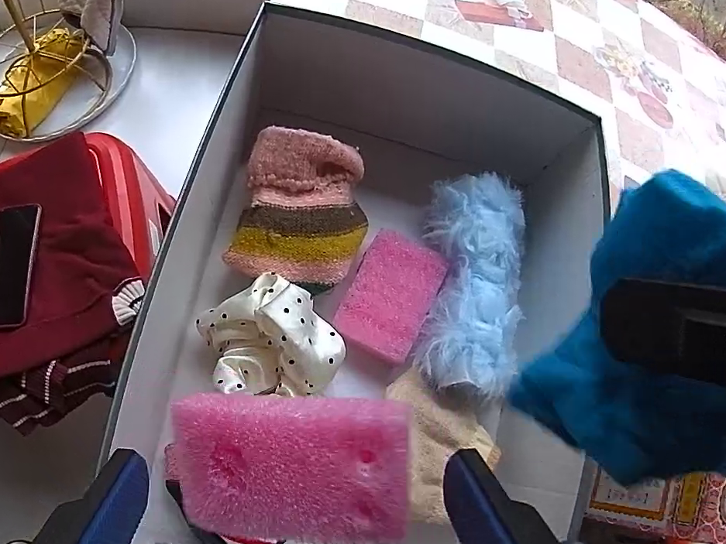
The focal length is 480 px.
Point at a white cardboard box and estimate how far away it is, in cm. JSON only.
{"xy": [424, 114], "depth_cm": 26.8}
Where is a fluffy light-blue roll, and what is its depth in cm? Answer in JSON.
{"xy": [472, 222], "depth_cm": 25.1}
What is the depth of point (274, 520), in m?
0.102
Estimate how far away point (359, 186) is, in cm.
29.6
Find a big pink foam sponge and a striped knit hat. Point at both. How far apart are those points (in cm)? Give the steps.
Big pink foam sponge: pixel (266, 467), depth ≈ 10.1 cm
Striped knit hat: pixel (300, 229), depth ≈ 24.3 cm
Difference across the image ≈ 8.3 cm
Depth difference = 24.3 - 10.1 = 14.2 cm
Distance = √(difference across the image² + depth difference²) = √(8.3² + 14.2²) = 16.4 cm
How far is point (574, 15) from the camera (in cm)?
35.6
